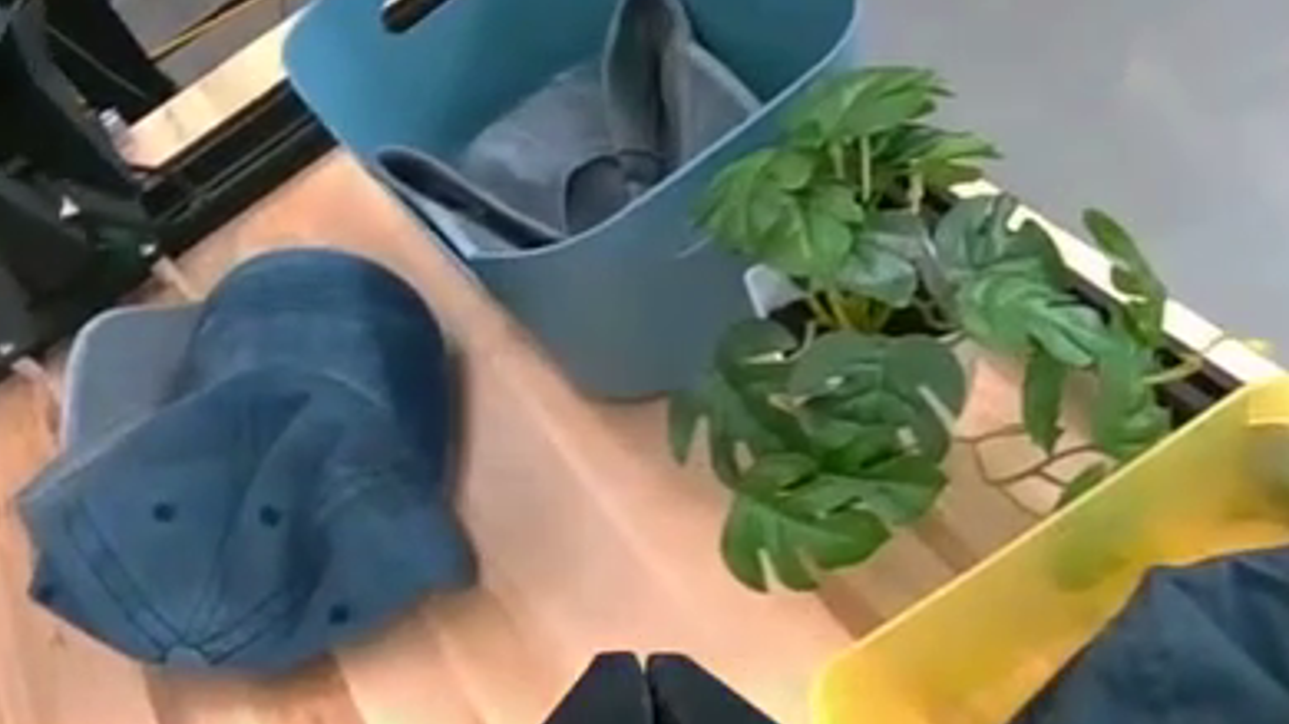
Operator: Does the hat located at x=239, y=514 fall inside the left half of the frame?
Robot: yes
Operator: If I stand where the camera is, which way do I move my hand to go from the hat located at x=239, y=514 to the plant located at x=824, y=404, left or right?
Robot: right
